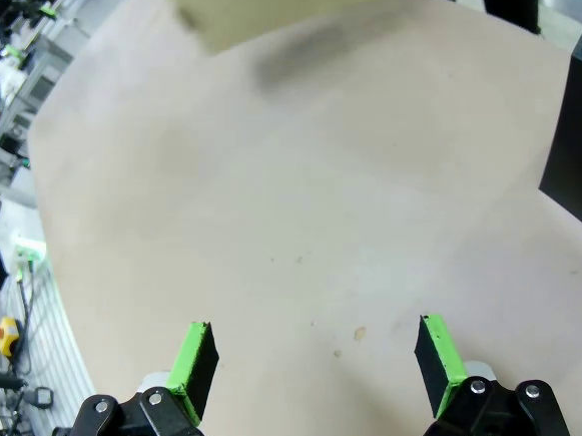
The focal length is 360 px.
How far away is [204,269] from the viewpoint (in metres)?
0.34

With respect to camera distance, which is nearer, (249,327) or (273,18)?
(249,327)

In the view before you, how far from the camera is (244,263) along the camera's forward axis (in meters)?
0.32

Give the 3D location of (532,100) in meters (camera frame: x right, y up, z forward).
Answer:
(0.200, 0.100, 0.245)

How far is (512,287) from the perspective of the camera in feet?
0.70

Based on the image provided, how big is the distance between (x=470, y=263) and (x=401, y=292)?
0.05 meters

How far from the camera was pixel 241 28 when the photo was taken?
45.2 centimetres

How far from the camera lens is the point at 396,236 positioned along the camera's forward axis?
10.45 inches

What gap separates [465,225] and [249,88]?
0.28 m

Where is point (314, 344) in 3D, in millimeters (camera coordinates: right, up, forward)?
(18, -96, 266)

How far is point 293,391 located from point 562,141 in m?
0.25

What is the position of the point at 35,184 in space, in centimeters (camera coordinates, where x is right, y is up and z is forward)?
(-53.7, 7.6, 63.3)

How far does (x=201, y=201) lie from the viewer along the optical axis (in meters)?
0.37

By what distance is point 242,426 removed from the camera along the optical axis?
0.879 ft

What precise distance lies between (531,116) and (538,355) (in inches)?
7.23

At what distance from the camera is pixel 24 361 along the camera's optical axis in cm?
70.8

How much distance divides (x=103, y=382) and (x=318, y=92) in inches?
15.85

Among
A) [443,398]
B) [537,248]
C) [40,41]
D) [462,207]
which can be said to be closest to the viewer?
[443,398]

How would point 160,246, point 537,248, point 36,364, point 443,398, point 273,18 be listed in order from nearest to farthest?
point 443,398, point 537,248, point 160,246, point 273,18, point 36,364

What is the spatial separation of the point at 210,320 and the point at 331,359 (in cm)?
12.0

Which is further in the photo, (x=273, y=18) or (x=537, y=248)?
(x=273, y=18)

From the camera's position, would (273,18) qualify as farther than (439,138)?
Yes

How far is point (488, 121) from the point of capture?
10.19 inches
